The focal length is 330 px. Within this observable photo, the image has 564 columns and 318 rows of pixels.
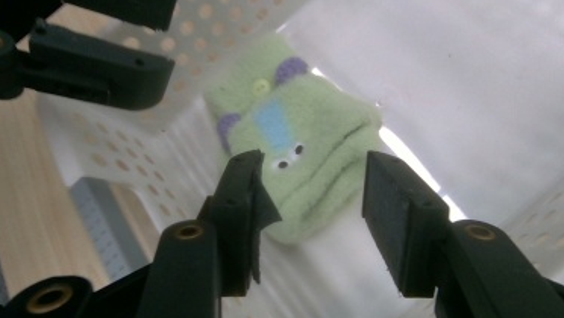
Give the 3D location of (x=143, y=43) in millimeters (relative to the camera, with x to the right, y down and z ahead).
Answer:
(-80, -67, 189)

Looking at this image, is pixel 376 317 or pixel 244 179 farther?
pixel 376 317

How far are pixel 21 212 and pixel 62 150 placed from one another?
5.89 inches

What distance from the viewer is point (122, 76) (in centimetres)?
11.2

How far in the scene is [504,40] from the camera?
0.195 meters

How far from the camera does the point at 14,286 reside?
0.795 feet

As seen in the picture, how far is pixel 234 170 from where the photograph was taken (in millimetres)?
91

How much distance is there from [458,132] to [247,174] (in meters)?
0.152

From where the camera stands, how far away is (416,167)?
0.627 feet

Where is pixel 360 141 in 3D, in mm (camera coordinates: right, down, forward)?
(36, -8, 153)

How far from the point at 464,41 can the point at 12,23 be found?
0.230m

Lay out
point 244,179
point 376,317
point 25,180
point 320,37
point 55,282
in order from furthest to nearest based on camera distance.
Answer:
1. point 25,180
2. point 320,37
3. point 376,317
4. point 244,179
5. point 55,282

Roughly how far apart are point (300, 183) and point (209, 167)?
3.55 inches

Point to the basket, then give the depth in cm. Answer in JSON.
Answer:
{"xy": [213, 18], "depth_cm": 20.5}

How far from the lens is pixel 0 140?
11.38 inches

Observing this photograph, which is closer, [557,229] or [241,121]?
[557,229]

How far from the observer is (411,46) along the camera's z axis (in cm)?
21.0

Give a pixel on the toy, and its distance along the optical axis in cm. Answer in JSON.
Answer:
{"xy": [296, 143], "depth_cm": 16.8}

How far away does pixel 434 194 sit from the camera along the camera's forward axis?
0.253 ft
